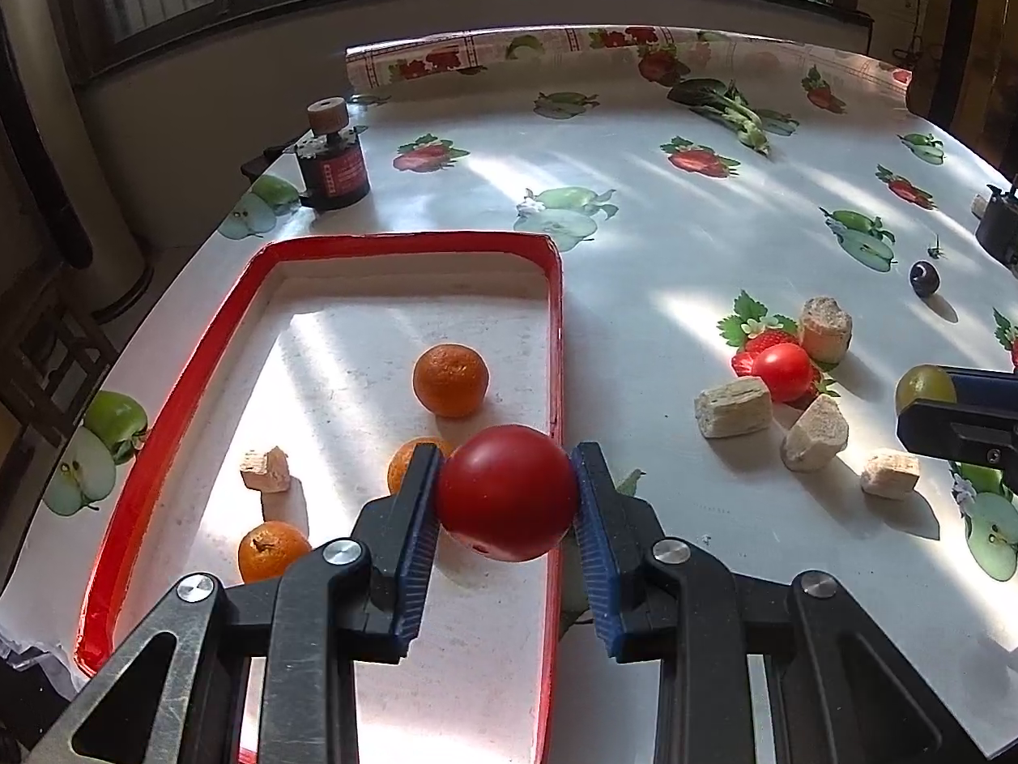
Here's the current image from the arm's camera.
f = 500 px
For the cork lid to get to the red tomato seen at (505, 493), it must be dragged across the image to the right.
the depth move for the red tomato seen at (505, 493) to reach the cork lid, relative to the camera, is farther
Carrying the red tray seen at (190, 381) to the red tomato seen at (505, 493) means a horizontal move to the right in the frame.
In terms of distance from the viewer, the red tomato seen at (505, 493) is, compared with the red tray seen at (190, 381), closer.
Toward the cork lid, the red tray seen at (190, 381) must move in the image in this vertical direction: up.
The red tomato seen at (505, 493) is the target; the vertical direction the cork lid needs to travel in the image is down.
